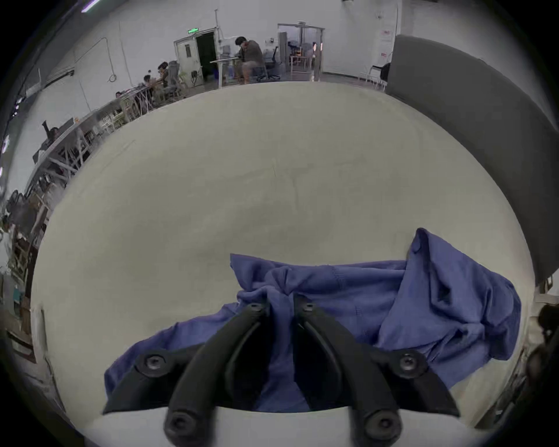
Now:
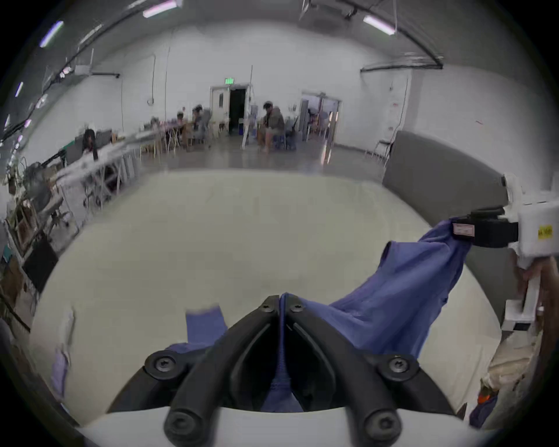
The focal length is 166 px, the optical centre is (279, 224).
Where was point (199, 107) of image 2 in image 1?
[165, 64]
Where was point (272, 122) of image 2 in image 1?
[249, 56]
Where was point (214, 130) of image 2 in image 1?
[187, 80]
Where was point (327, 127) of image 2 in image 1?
[312, 58]
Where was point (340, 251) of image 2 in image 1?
[350, 136]
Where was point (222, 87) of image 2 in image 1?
[186, 38]
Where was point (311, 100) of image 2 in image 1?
[290, 31]
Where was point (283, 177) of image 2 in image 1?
[261, 86]
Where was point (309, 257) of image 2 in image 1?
[304, 143]
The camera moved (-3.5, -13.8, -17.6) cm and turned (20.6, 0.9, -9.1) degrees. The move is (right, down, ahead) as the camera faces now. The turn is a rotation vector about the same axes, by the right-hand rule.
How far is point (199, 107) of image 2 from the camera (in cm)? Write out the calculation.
In image 1: (165, 64)
Lens distortion: too large to triangulate
Depth by eye: about 377.4 cm
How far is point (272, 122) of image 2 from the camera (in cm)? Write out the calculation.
In image 1: (249, 56)
Lens distortion: too large to triangulate
Depth by eye: about 336.1 cm
